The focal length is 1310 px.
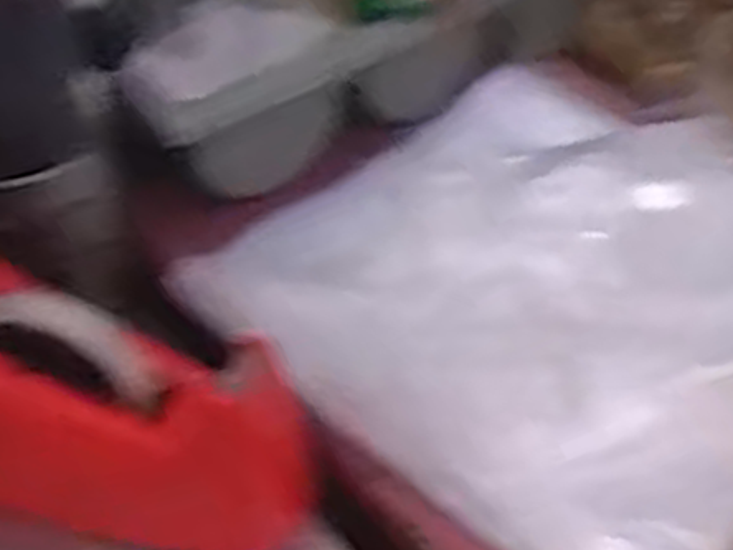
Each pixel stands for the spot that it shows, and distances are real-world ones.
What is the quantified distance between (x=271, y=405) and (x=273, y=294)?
3.52 inches

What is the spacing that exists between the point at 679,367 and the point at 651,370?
0.014 m

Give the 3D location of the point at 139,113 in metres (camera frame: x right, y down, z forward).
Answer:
(-0.122, -0.087, 0.712)

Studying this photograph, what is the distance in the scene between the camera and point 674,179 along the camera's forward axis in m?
0.732

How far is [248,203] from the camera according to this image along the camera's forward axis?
2.573ft

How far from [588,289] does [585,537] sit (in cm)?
14.9

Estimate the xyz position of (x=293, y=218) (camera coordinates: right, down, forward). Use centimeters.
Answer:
(-4.2, -3.3, 76.3)

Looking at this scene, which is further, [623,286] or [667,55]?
[667,55]

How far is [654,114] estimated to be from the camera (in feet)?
2.591

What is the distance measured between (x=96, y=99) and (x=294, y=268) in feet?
0.451

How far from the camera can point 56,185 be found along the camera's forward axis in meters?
0.672

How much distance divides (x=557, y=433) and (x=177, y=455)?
181mm

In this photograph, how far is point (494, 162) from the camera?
756 millimetres

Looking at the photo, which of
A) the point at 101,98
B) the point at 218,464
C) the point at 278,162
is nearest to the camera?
the point at 218,464

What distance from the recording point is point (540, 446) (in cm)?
60.4

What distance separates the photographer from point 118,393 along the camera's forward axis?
624mm

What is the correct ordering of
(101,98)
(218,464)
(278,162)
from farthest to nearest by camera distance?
(278,162) → (101,98) → (218,464)

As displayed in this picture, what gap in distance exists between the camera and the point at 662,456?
60.6 cm

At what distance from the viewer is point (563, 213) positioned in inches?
28.41

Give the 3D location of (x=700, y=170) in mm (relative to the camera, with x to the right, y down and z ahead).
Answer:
(189, -59, 731)

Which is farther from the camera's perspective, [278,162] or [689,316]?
[278,162]

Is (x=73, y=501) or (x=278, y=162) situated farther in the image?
(x=278, y=162)

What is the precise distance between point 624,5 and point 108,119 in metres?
0.335
